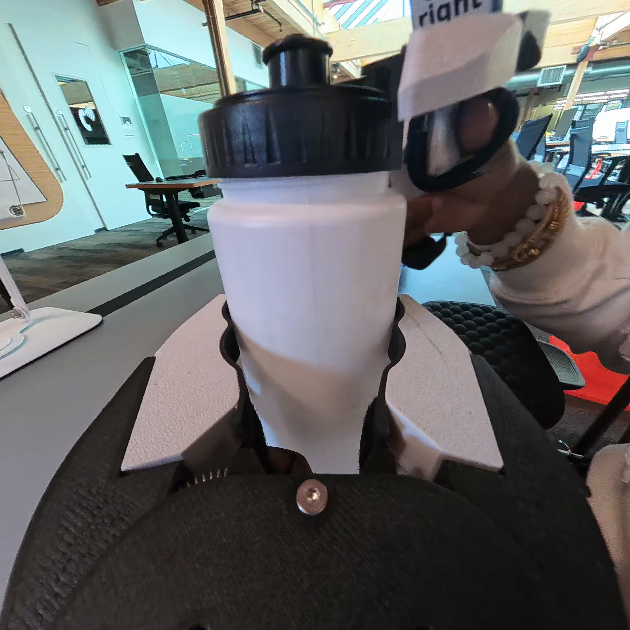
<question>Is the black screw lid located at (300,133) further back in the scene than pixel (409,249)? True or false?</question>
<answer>false</answer>
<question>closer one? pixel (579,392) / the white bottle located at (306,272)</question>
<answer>the white bottle located at (306,272)</answer>
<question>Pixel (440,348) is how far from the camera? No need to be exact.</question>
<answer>9 centimeters</answer>
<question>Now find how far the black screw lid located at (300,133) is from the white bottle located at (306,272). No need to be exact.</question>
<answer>3 centimeters</answer>
